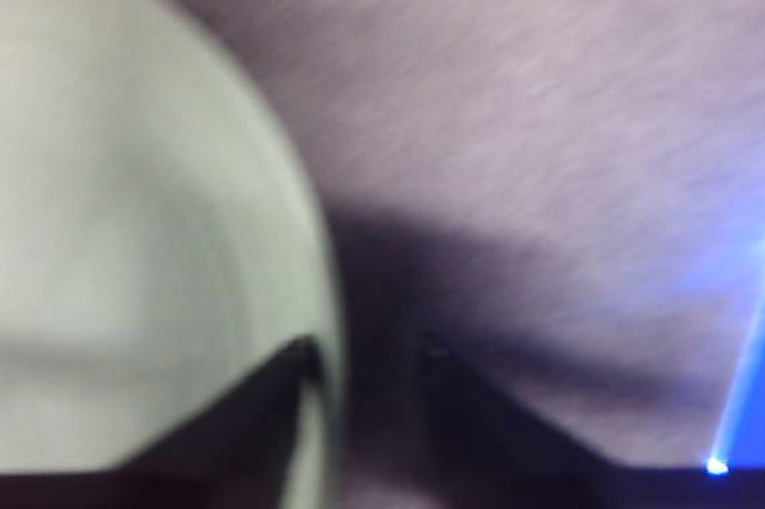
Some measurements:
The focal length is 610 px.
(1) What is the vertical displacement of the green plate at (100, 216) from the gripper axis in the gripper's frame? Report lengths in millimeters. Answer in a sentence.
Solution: Shift 23 mm up to line up.
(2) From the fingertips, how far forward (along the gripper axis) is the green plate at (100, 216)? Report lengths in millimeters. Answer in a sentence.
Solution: I'd say 25 mm.
